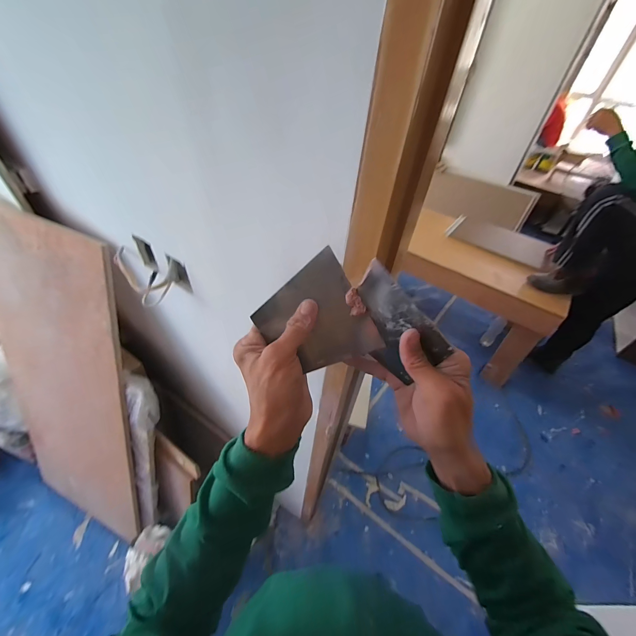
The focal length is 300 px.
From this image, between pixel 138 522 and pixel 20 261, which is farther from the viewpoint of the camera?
pixel 138 522

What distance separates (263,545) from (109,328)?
1046 mm

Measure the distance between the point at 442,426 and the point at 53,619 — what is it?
166.3 centimetres

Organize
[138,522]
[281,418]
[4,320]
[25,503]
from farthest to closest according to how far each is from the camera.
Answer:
[25,503], [138,522], [4,320], [281,418]

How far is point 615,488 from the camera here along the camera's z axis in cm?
152.6

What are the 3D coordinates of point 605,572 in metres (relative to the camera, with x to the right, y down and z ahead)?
(1.223, 1.084, 1.277)

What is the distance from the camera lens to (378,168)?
251mm

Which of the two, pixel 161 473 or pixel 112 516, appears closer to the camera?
pixel 161 473

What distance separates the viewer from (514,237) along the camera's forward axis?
2064 millimetres

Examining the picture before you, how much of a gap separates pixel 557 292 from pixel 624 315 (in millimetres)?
1062

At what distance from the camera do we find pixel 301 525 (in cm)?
131.4

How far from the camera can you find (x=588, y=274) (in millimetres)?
1492

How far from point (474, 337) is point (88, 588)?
247.7cm

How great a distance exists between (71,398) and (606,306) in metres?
2.44

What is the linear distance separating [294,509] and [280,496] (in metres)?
0.08

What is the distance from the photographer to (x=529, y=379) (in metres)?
1.83

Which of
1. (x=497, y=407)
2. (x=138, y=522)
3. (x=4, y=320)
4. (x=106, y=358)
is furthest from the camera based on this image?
(x=497, y=407)

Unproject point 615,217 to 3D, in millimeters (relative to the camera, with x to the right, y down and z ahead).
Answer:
(1228, -415, 1240)

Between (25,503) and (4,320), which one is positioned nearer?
(4,320)

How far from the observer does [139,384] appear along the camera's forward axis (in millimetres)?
841

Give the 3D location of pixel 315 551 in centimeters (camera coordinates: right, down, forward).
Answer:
(-1.2, 97.8, 125.9)

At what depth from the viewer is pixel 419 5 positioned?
0.597ft

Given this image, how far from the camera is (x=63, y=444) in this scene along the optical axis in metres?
1.14
